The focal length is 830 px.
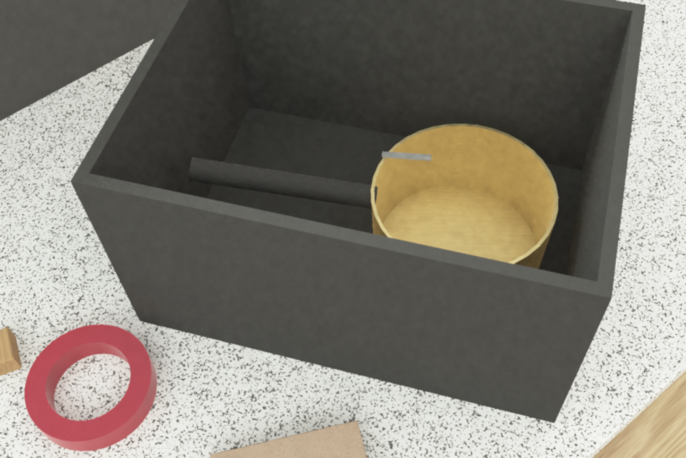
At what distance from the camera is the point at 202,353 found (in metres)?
0.78

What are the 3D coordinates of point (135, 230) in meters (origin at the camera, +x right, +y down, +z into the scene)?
(-0.165, 0.001, 0.659)

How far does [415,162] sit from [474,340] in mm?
240

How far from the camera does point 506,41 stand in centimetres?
77.3

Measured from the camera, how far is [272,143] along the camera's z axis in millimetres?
924

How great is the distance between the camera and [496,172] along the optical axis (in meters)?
0.84

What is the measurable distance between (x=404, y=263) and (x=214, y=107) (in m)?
0.35

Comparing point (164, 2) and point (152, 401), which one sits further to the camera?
point (164, 2)

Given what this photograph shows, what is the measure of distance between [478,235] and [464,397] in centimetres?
17.8

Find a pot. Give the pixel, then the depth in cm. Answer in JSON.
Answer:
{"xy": [436, 197], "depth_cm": 86.8}

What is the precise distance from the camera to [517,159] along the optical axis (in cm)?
80.4

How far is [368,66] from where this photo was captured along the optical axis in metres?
0.85

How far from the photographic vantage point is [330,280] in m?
0.64

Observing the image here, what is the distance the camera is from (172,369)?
77.4cm

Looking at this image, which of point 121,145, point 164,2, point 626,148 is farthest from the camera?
point 164,2

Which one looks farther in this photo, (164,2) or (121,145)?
(164,2)

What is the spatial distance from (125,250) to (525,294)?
0.33 m

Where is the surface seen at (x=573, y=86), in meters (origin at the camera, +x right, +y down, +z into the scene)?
(0.221, -0.137, 0.795)
